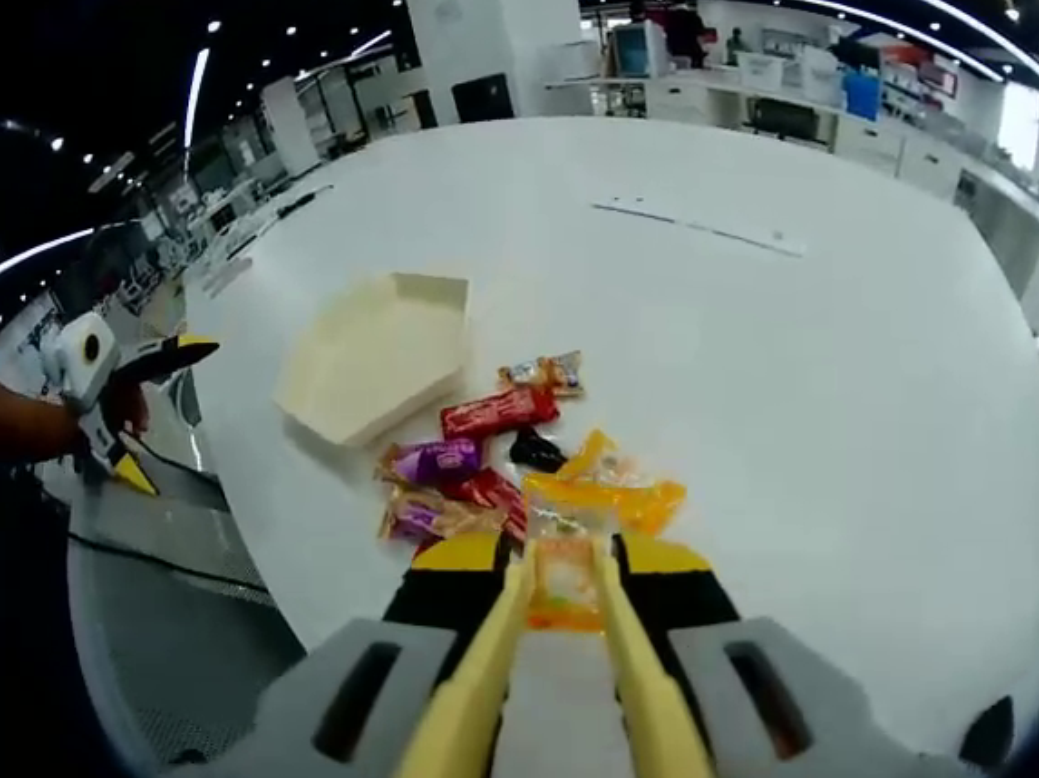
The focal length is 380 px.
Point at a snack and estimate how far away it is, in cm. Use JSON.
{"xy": [521, 407], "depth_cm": 26.7}
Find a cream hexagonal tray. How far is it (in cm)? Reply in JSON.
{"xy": [383, 352], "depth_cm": 34.5}
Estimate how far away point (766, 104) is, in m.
2.178
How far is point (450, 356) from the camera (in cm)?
32.4
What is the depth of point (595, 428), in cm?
25.2
